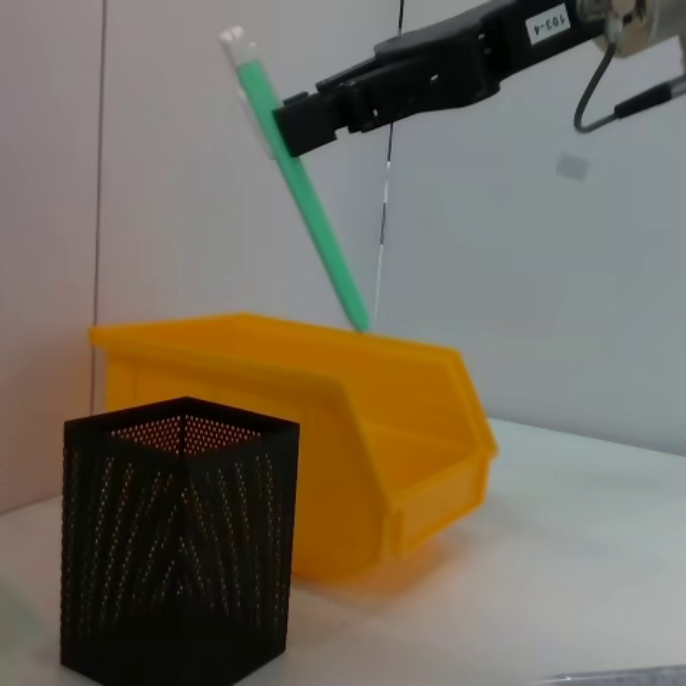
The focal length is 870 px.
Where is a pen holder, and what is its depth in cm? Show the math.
Location: (179, 486)
Edge pixels: (64, 540), (291, 545)
Size in pixels = √((291 − 64)² + (545 − 540)²) = 227 px
Real size ≈ 9.4 cm
Depth = focal length × real size ÷ size in pixels = 870 × 9.4 ÷ 227 = 36.0 cm
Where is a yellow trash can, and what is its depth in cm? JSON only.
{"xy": [398, 443], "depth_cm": 56.9}
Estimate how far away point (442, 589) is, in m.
0.488
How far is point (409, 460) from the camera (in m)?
0.564
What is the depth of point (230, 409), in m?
0.408
